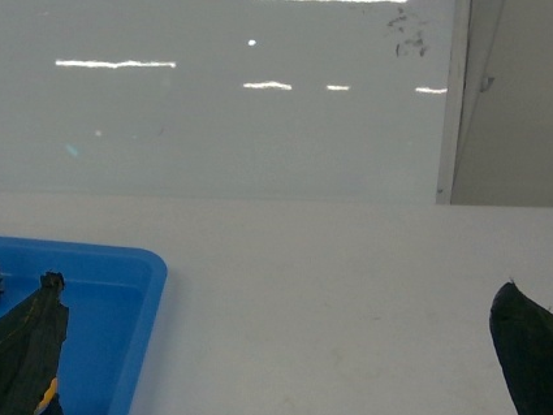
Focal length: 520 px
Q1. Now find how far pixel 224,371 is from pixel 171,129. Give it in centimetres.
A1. 32.2 cm

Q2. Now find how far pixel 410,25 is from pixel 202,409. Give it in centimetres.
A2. 48.9 cm

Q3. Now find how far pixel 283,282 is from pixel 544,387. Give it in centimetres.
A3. 43.3 cm

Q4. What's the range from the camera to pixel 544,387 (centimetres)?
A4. 9.1 cm

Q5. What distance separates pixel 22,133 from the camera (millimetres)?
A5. 620 mm

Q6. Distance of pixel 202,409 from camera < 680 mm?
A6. Yes

